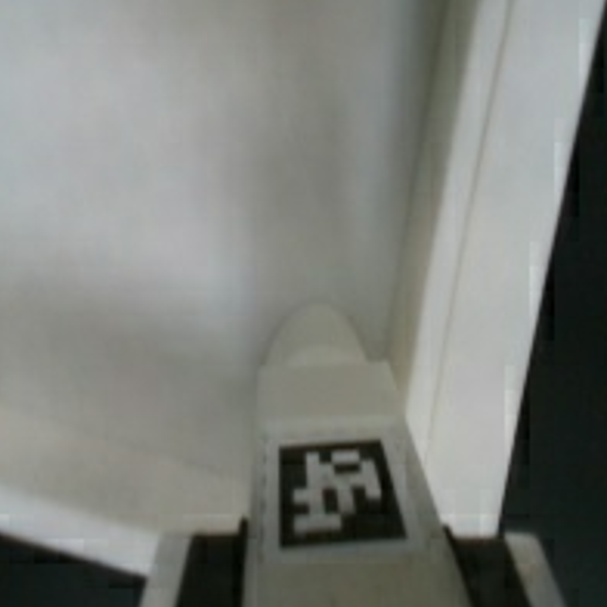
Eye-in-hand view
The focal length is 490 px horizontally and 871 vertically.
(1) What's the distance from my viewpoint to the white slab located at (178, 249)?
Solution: 14.0 centimeters
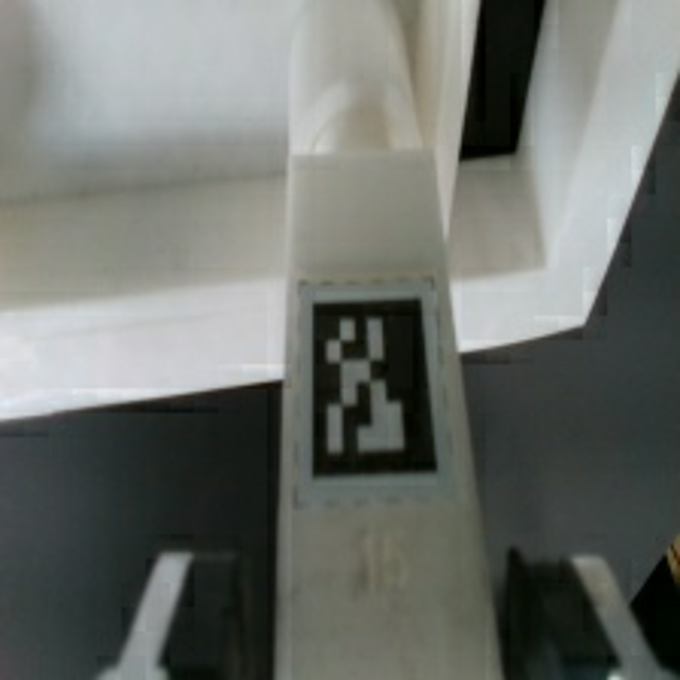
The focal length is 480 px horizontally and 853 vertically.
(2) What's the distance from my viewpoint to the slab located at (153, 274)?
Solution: 13.7 centimeters
